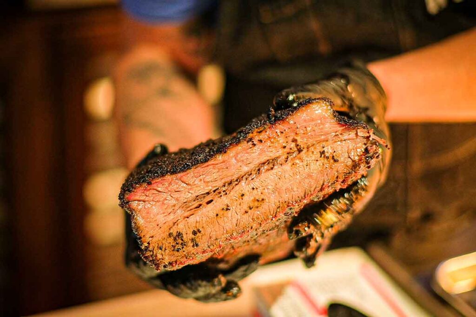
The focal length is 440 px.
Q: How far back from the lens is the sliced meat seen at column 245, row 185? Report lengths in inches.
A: Maybe 12.5 in.
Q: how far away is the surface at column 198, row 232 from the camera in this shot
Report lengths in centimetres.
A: The camera is 31.7 cm from the surface at column 198, row 232.
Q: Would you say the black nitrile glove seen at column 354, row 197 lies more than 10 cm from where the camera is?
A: Yep
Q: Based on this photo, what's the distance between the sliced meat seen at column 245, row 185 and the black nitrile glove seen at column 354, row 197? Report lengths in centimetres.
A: Roughly 8.1 cm in a straight line.
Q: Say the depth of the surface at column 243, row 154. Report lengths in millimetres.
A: The depth is 314 mm.
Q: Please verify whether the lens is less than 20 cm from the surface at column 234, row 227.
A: Nope
